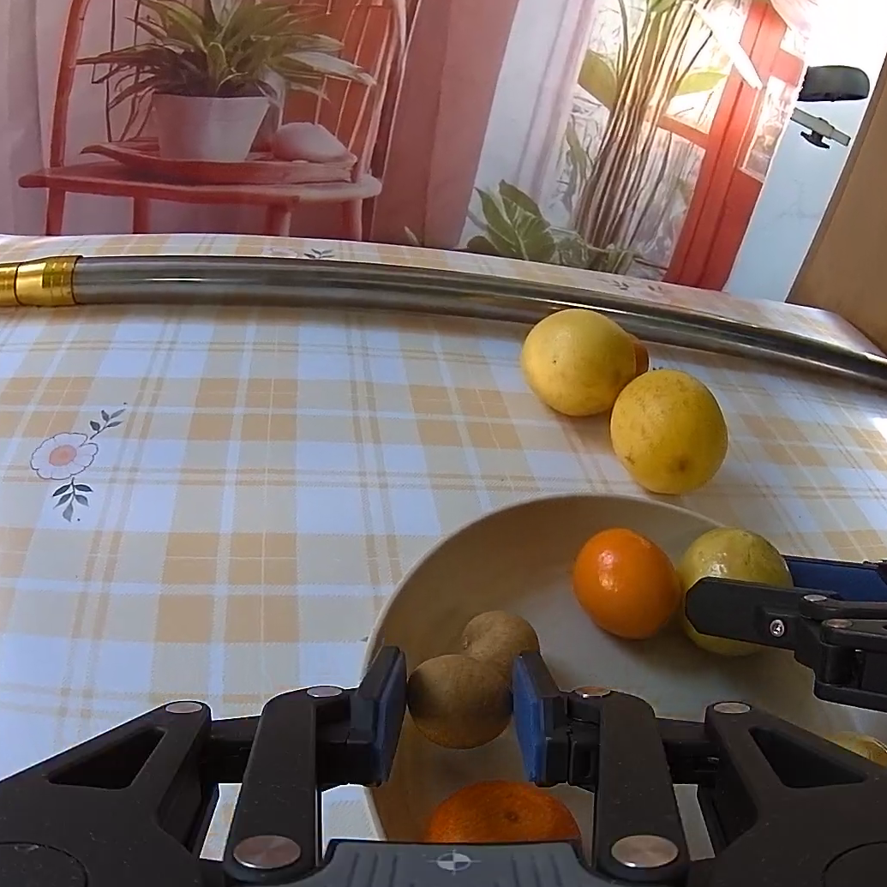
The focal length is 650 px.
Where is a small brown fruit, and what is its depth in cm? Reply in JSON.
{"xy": [455, 695], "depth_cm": 12.9}
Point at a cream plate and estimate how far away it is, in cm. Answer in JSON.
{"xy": [512, 560], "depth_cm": 21.1}
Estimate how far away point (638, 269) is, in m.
0.79
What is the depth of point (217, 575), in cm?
20.9
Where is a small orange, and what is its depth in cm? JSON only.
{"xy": [626, 583], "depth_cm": 19.8}
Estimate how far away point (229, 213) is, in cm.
67.9
